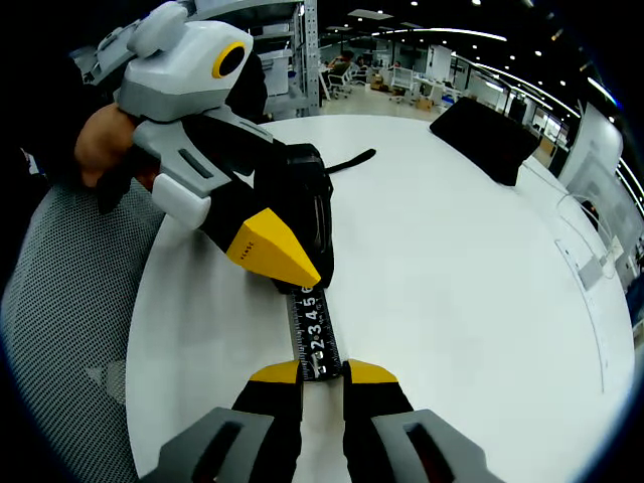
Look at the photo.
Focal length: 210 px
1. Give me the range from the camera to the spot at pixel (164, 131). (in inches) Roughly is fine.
The depth is 3 inches.
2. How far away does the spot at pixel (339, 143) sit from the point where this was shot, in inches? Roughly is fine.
Maybe 12 inches.
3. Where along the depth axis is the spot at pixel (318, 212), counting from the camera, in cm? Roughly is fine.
About 12 centimeters.
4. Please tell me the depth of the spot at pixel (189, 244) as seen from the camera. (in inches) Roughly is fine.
Somewhere near 8 inches.
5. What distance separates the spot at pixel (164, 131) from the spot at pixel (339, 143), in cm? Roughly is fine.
Estimated: 28 centimeters.
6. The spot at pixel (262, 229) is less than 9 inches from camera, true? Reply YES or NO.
YES.
